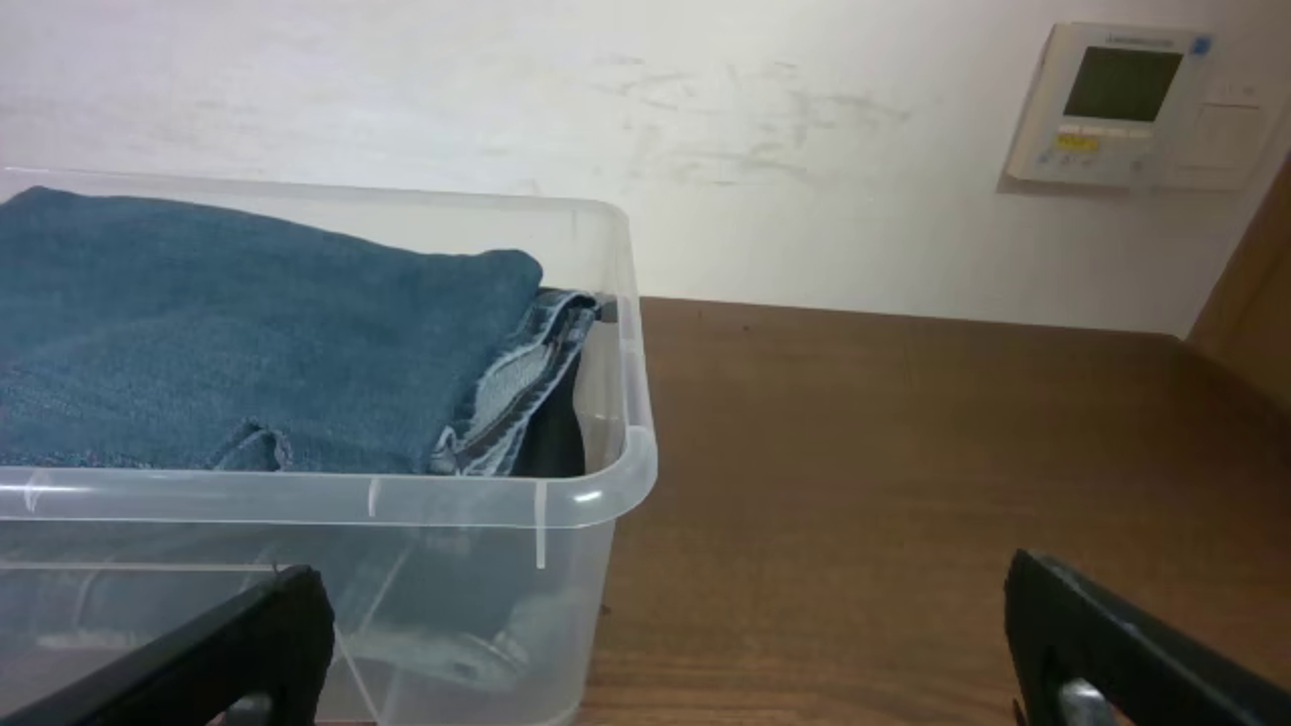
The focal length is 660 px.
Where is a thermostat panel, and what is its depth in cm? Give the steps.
Pixel: (1130, 107)
Edge pixels: (1030, 100), (1193, 111)
Size in the image = √((1193 − 1030)² + (111 − 100)²) = 163 px
Real size ≈ 13.6 cm
Distance from the camera = focal length × real size ÷ size in the image = 660 × 13.6 ÷ 163 = 55.1 cm
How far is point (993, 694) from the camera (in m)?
0.285
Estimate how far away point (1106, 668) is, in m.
0.072
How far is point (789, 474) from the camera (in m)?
0.411
